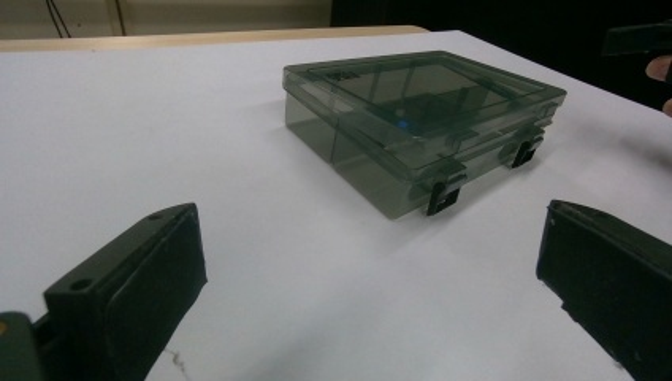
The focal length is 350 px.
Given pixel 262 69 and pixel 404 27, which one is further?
pixel 404 27

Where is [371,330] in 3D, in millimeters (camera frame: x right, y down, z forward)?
(16, 64, 156)

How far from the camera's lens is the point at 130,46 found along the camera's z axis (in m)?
0.395

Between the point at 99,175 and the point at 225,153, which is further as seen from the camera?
the point at 225,153

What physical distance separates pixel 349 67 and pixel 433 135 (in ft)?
0.415

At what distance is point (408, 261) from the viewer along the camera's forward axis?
0.631 feet

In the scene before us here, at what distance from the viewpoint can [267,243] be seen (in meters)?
0.185

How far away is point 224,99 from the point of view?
29.7 centimetres

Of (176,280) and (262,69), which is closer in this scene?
(176,280)

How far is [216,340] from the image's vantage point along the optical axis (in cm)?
14.2

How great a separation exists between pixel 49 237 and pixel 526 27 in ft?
3.835

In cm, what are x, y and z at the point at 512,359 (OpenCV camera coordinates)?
(8.1, 7.7, 15.7)

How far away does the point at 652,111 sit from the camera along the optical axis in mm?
481

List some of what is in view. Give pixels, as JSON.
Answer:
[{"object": "box", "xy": [420, 119]}]

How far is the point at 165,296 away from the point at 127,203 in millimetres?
146

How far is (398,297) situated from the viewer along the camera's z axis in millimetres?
173

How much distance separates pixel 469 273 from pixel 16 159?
271mm

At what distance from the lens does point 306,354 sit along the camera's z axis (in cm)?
14.3
